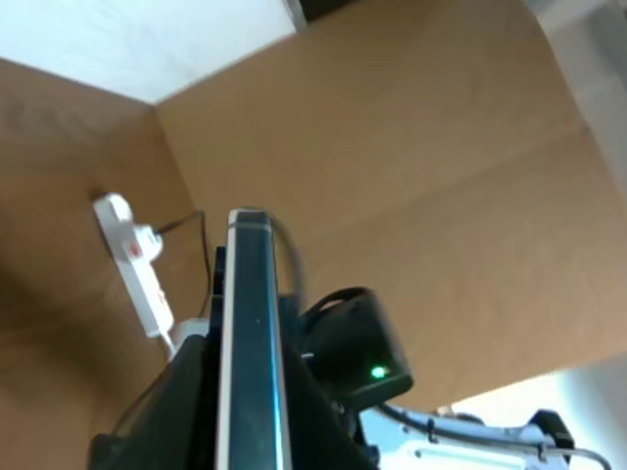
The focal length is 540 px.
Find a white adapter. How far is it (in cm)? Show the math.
Position in the image: (134, 244)
Endpoints: (113, 193), (171, 327)
Apparent size = sqrt((171 - 113)^2 + (327 - 193)^2) = 146 px
True size ≈ 20.8 cm
Depth = focal length * true size / apparent size = 540 * 20.8 / 146 = 76.9 cm
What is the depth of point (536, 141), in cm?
99.5
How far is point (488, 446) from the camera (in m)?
0.412
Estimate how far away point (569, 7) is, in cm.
263.9
